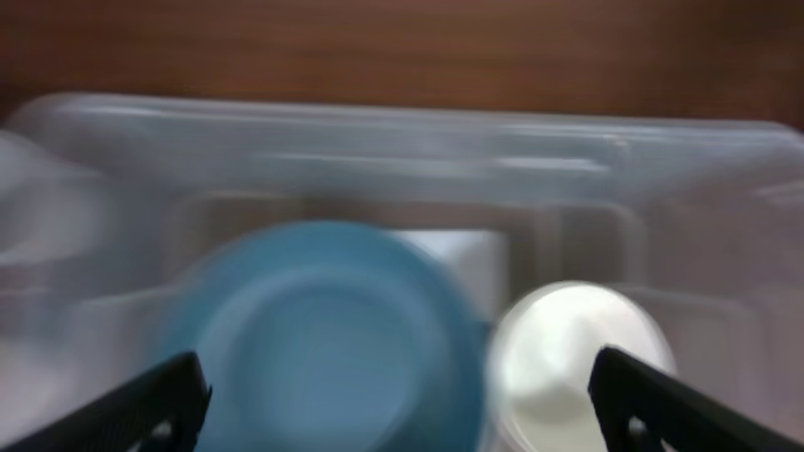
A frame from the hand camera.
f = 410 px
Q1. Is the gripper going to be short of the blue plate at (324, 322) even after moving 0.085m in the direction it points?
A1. yes

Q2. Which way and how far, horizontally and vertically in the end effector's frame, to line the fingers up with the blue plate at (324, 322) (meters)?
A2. Move 0.054m to the left and 0.109m down.

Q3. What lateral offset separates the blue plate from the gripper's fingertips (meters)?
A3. It comes to 0.054m to the left.

